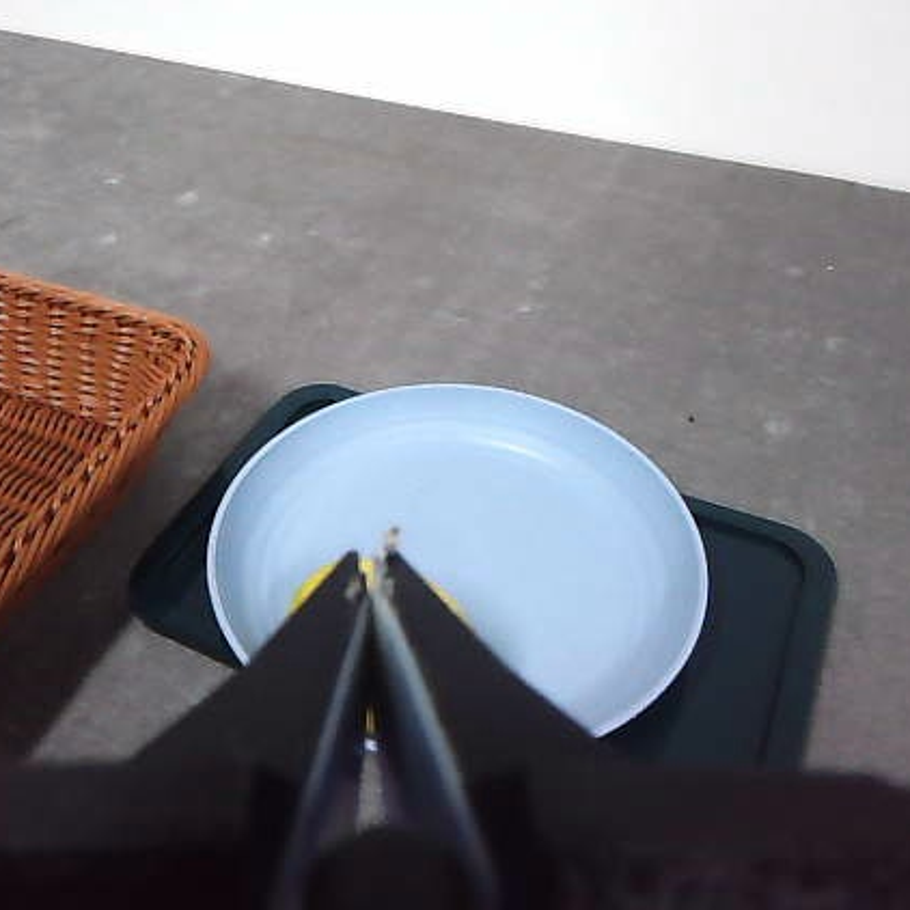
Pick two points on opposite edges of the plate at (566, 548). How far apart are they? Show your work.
Actual span ≈ 19.8 cm
Opposite edges: (224, 494), (706, 593)
Span in pixels = sqrt((706 - 224)^2 + (593 - 494)^2) = 492 px
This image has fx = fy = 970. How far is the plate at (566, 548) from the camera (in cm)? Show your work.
Distance from the camera = focal length * actual span / span in pixels = 970 * 19.8 / 492 = 39.0 cm
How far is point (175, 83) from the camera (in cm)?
84.0
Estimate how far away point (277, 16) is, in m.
0.804
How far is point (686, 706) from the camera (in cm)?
36.6
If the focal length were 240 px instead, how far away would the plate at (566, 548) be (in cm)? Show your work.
Distance from the camera = focal length * actual span / span in pixels = 240 * 19.8 / 492 = 9.7 cm
